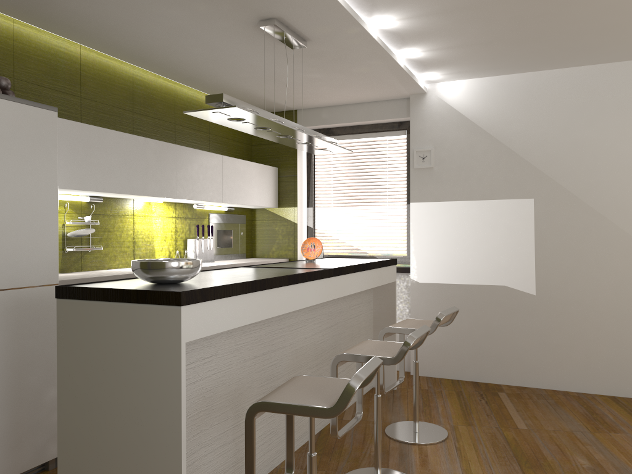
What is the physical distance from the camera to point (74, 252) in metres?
3.85

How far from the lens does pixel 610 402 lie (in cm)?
435

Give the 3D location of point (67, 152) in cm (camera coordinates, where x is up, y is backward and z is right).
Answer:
(52, -339, -154)

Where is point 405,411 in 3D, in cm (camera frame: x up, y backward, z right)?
(-132, -416, 68)

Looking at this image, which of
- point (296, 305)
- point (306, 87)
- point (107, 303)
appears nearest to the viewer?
point (107, 303)

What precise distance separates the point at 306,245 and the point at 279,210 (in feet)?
5.35

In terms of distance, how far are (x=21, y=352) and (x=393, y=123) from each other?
3.95 meters

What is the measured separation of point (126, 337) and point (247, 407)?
3.14 ft

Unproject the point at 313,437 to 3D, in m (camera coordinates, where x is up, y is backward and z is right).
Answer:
(-0.78, -2.14, -0.01)

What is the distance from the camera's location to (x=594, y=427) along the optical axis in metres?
3.80

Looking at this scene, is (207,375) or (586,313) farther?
(586,313)

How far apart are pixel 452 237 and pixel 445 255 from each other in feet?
0.58

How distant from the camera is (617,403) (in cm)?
433

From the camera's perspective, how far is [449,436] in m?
3.65

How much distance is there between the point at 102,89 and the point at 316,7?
1.85 m

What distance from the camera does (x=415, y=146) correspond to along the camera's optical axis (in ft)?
17.0

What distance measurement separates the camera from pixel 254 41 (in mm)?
3743

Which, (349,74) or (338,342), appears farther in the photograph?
(349,74)

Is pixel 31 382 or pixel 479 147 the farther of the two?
pixel 479 147

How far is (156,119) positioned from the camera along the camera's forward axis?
4.62m

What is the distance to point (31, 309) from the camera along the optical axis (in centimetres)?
301

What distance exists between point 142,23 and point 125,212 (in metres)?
1.50

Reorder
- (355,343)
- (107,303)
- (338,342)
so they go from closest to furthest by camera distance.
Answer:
(107,303) < (338,342) < (355,343)
